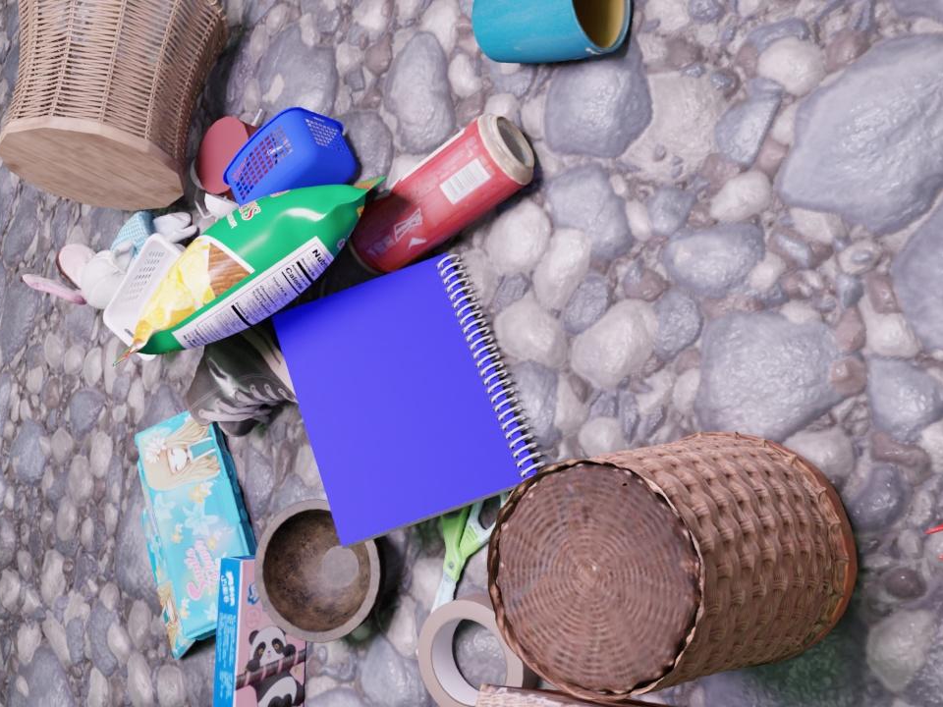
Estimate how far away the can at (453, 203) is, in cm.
76.7
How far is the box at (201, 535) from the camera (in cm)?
94.8
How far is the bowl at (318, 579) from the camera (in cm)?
80.4
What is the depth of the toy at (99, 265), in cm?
106.5
